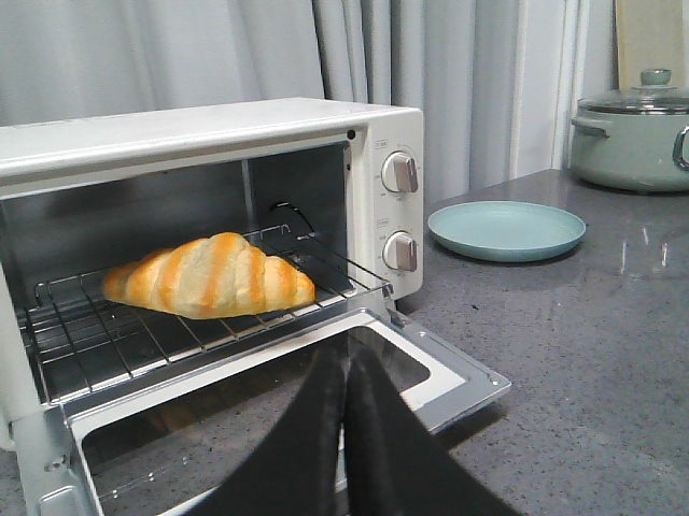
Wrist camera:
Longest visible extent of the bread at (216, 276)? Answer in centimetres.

Approximately 15 centimetres.

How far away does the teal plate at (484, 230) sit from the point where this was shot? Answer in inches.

Looks like 29 inches.

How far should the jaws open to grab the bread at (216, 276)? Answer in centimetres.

The bread at (216, 276): about 6 centimetres.

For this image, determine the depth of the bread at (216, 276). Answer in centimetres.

Roughly 37 centimetres from the viewpoint.

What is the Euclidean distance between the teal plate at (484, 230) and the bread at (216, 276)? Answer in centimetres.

About 46 centimetres, straight-line.

